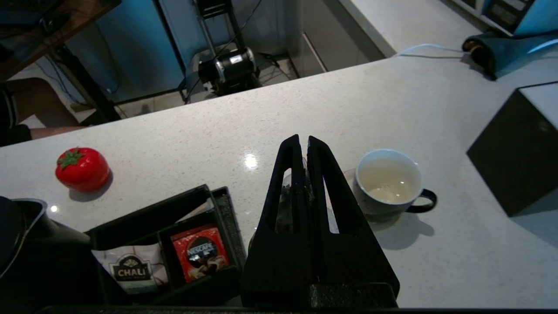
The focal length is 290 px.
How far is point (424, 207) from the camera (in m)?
0.422
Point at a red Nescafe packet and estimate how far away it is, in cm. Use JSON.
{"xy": [202, 253], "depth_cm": 40.4}
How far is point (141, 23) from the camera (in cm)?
150.7
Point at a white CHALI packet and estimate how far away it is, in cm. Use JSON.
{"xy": [131, 270], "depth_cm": 37.7}
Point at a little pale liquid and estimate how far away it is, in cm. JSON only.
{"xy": [385, 181], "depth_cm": 40.8}
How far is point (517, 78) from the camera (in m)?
0.600
